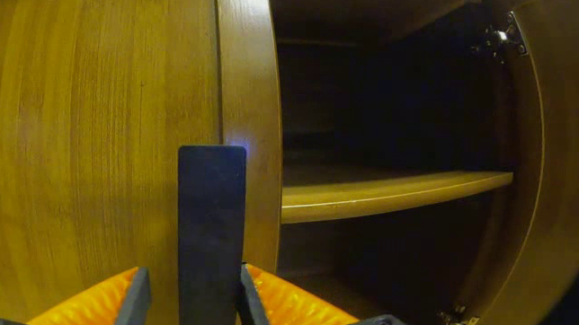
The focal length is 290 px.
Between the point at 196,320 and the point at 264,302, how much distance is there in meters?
0.050

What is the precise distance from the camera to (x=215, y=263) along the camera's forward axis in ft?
0.418

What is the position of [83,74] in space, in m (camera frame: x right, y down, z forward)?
(-0.122, -0.061, 0.133)

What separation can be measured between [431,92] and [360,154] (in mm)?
242

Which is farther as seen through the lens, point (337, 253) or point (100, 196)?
point (337, 253)

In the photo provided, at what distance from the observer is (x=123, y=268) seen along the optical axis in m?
0.155

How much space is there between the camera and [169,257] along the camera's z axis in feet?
0.535

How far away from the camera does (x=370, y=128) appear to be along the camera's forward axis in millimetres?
563

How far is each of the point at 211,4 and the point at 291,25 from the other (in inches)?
10.32

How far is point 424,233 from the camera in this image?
1.334ft

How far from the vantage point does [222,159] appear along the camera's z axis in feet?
0.408

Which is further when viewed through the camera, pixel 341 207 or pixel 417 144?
pixel 417 144

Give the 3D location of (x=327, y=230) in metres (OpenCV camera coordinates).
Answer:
(0.093, 0.169, 0.629)

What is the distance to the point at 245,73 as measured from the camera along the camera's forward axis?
16.4 centimetres

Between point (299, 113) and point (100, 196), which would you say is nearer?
point (100, 196)

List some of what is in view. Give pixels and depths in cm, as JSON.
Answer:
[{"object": "dark handle", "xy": [209, 247], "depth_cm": 12.6}]

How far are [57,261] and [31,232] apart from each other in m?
0.030

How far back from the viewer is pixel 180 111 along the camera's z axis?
155 millimetres
